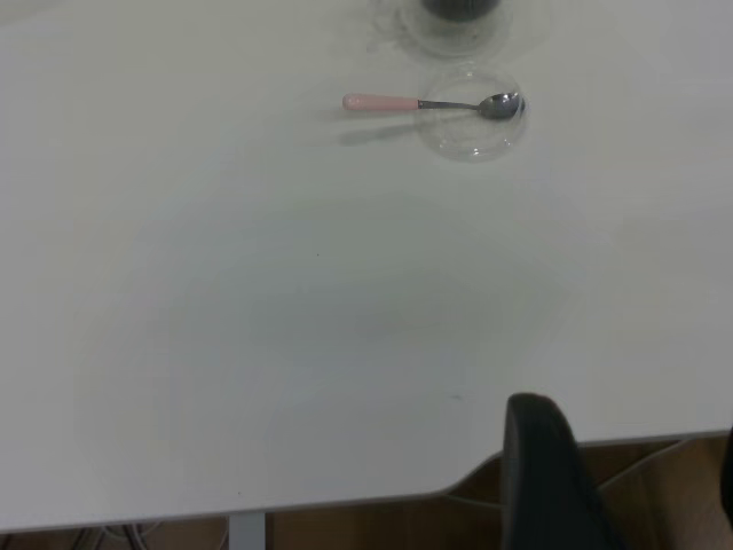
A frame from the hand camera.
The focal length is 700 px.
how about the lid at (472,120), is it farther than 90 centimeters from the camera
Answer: No.
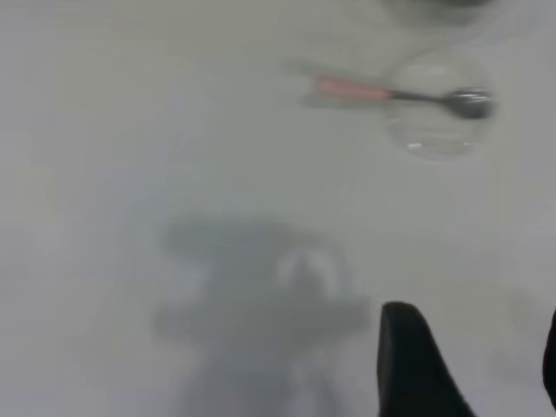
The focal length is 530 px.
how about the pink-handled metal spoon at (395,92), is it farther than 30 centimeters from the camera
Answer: Yes.
